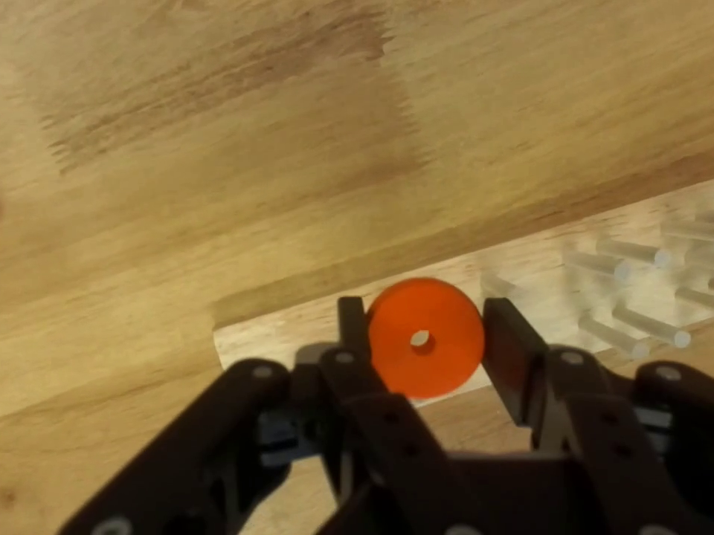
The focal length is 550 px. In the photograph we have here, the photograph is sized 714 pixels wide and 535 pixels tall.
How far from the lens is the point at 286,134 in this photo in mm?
209

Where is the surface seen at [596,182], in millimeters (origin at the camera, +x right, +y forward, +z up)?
(96, 226, 34)

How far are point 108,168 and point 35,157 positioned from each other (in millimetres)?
27

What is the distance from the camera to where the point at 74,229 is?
204 mm

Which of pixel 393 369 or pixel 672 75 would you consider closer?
pixel 393 369

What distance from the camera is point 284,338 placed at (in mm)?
207

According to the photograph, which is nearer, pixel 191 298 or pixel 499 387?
pixel 499 387

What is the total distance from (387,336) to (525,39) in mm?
131

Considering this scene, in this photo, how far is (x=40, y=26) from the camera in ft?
0.632

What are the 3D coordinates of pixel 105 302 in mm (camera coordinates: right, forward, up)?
(-99, 209, -14)

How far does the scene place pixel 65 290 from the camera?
0.206 m

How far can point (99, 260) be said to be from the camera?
0.677 ft

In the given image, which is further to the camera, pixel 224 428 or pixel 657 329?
pixel 657 329

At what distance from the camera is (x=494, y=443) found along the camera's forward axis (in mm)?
237

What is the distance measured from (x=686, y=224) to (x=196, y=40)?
19.3 cm

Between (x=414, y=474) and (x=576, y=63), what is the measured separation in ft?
0.627

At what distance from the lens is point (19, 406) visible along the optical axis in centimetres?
21.0

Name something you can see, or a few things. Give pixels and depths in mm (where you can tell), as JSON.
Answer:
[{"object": "wooden stand", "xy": [538, 286], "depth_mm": 215}, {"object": "orange ring", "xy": [428, 308]}]
